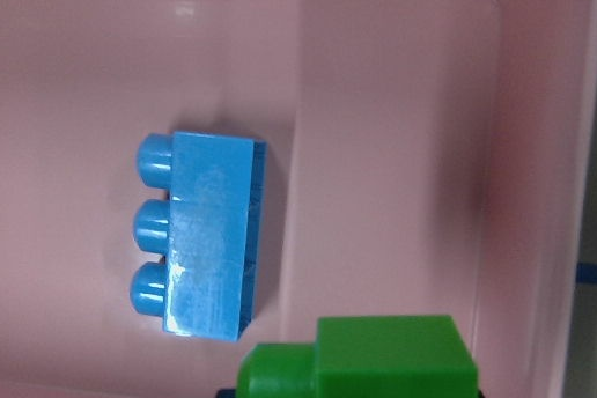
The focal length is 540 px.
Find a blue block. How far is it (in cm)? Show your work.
Location: (204, 228)
Edges: (187, 334), (203, 135)
Span in the image = √((203 - 187)² + (334 - 135)²) = 200 px
Real span ≈ 9.5 cm
Distance = focal length × real span / span in the image = 540 × 9.5 / 200 = 25.6 cm
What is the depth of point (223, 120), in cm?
27.8
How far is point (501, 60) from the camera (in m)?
0.254
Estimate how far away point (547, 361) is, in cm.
18.8
